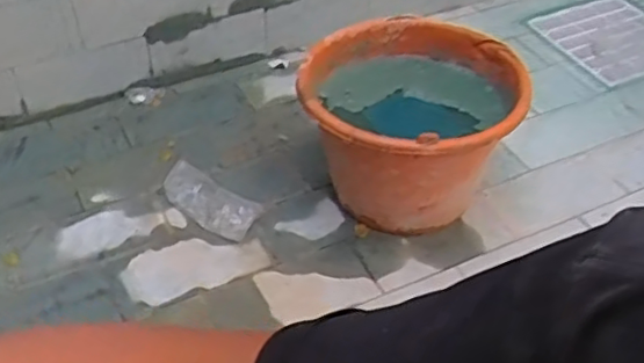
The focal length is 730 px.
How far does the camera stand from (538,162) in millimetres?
1076

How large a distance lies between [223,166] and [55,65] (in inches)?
11.93

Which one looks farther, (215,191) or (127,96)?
(127,96)

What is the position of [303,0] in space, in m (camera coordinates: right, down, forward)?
(-0.031, -0.303, 1.221)

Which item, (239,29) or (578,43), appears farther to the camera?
(578,43)

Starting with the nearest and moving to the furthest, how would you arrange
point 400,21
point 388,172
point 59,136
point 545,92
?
point 388,172
point 400,21
point 59,136
point 545,92

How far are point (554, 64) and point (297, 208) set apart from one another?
57.6 centimetres

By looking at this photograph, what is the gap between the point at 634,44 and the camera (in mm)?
1321

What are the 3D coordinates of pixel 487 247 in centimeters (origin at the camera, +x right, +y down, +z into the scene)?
(21.5, 8.6, 94.6)

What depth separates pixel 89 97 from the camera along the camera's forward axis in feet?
3.734

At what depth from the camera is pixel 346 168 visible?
35.52 inches

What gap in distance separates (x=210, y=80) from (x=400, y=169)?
46.9 cm

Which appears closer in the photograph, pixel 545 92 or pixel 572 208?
pixel 572 208

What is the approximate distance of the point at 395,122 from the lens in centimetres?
94.1

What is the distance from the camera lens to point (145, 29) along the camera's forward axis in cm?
111.7

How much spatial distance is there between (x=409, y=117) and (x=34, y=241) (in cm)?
51.1

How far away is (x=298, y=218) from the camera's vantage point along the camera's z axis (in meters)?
0.990

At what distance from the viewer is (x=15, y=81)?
1.079m

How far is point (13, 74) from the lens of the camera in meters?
1.071

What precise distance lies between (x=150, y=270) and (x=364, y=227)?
0.926 ft

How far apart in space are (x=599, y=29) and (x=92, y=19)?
0.905 m

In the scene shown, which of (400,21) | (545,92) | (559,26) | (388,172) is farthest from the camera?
(559,26)

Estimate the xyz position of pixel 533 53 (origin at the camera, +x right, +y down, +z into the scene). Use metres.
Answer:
(0.375, -0.227, 1.292)
